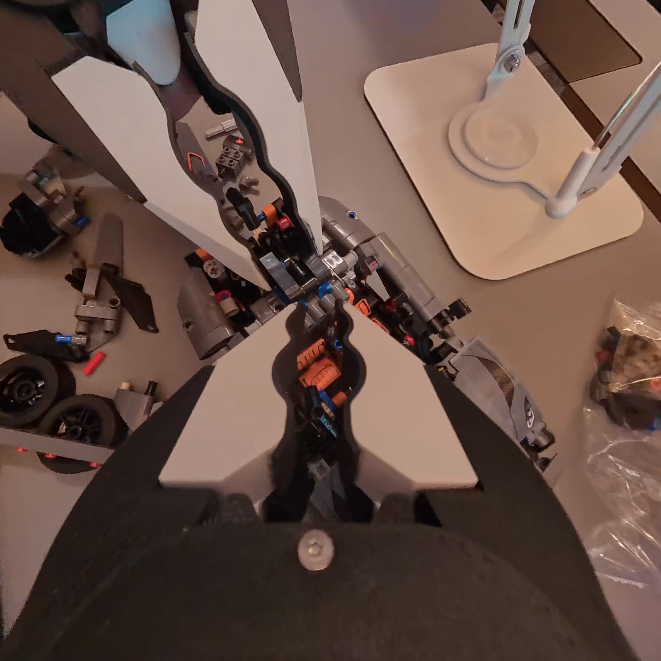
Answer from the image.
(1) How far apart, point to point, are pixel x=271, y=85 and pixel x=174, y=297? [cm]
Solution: A straight line from pixel x=271, y=85 to pixel x=174, y=297 would be 14.5 centimeters long.
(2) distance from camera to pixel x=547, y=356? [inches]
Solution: From where the picture was taken, pixel x=547, y=356 is about 8.7 inches away.
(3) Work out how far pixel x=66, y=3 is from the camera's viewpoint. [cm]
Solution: Pixel x=66, y=3 lies at roughly 8.8 centimeters from the camera.
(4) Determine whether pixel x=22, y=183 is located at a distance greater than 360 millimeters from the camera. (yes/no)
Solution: no
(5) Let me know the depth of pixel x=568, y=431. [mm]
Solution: From the lens, pixel x=568, y=431 is about 205 millimeters away.
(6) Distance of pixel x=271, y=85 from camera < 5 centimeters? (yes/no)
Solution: no
